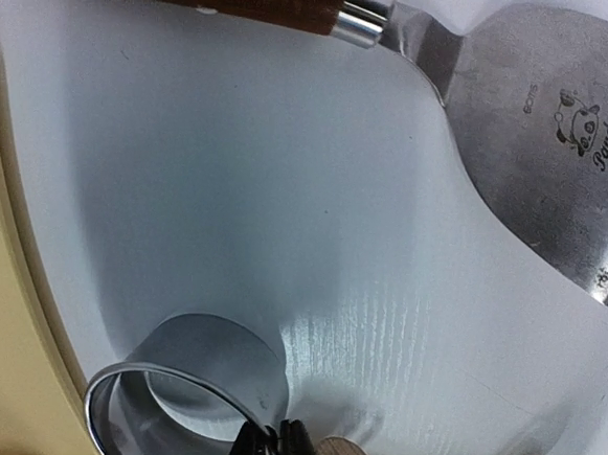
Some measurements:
I want to know the distance between the gripper fingertips and the scraper handle at x=358, y=21.
[a] 0.035 meters
[b] 0.075 meters
[c] 0.051 meters
[d] 0.110 meters
d

